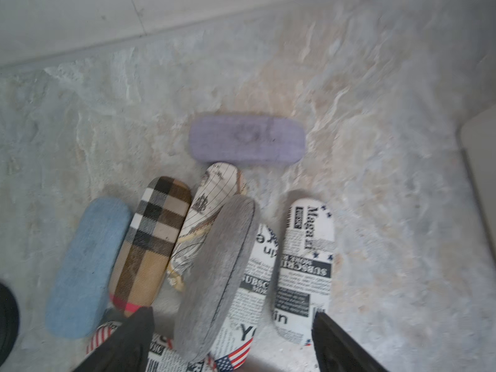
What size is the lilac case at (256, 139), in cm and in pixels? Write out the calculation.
True size ≈ 15.9 cm
Opposite edges: (189, 137), (305, 141)
Size in pixels = √((305 - 189)² + (141 - 137)²) = 116 px
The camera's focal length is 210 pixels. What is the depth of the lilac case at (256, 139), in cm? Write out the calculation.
Depth = focal length × true size / size in pixels = 210 × 15.9 / 116 = 28.8 cm
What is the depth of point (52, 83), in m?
0.332
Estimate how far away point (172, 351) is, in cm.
21.4
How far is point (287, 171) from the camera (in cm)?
30.5
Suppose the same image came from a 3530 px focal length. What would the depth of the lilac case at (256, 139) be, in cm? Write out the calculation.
Depth = focal length × true size / size in pixels = 3530 × 15.9 / 116 = 483.9 cm
